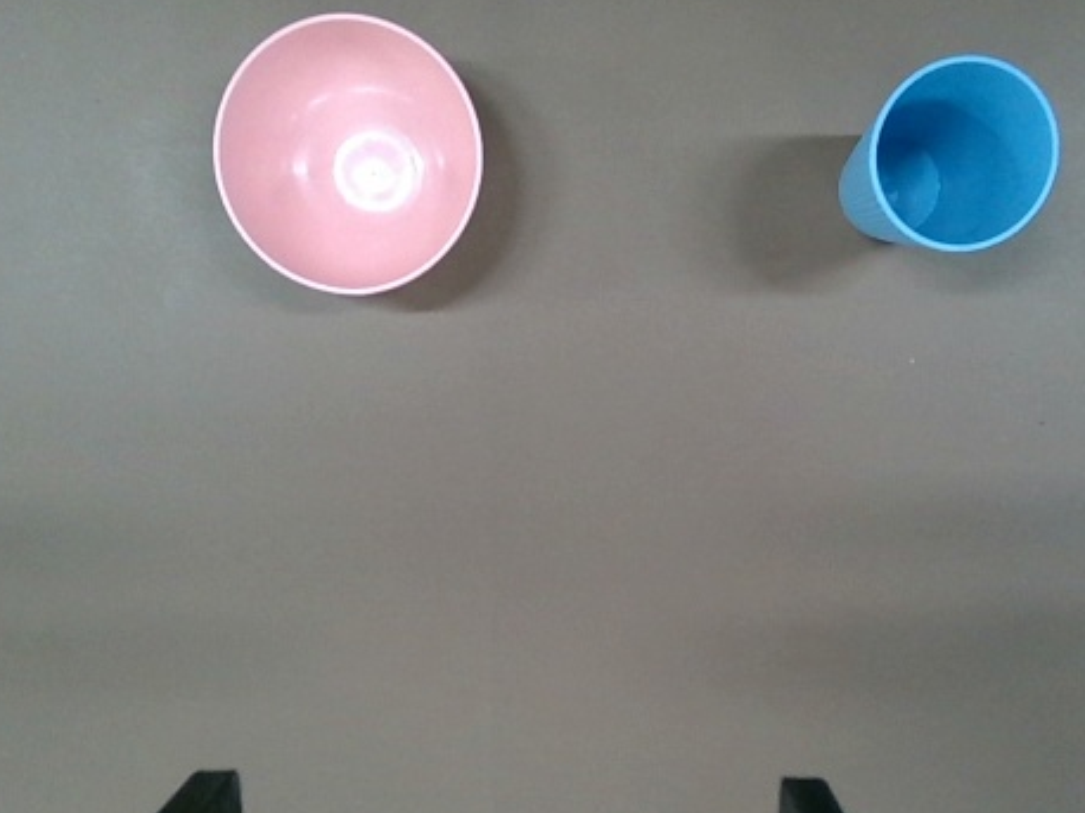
Along the viewing direction, how far away is the blue cup at x=955, y=169 in cm?
47.8
Give me the width of the pink bowl at x=349, y=145, please. Report lengths in cm.
13.6
The blue cup at x=955, y=169 to the pink bowl at x=349, y=145, how far in cm?
32.5
